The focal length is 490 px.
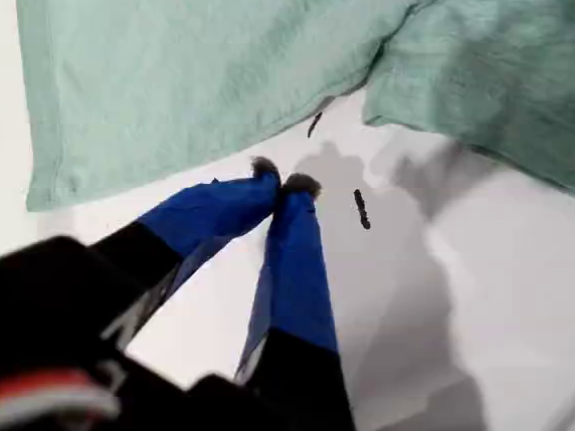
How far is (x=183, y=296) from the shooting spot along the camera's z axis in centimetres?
24.5

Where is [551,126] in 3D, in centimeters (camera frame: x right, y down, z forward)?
(8.6, -2.9, 16.5)

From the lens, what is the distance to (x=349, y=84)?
194mm

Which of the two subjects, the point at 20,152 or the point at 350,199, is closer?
the point at 350,199

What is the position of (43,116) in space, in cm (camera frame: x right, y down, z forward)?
(-13.5, -5.5, 27.2)

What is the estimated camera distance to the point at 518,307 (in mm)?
181

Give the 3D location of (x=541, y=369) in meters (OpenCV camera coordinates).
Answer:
(0.091, 0.055, 0.180)

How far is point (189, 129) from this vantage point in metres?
0.229

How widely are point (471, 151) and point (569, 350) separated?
7.7cm

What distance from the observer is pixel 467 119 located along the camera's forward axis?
17.6cm

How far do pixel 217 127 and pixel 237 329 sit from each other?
9.5cm

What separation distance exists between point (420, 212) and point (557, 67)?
6.5 cm

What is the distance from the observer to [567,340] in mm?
175

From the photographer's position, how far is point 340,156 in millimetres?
203

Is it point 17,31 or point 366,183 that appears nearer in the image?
point 366,183

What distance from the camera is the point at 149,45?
0.767 ft

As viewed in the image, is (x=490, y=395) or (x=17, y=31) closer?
(x=490, y=395)

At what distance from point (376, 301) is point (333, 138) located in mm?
70

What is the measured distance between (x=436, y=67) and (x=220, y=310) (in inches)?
5.61

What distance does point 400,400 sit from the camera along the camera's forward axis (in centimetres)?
20.3

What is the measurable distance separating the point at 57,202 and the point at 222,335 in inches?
4.84
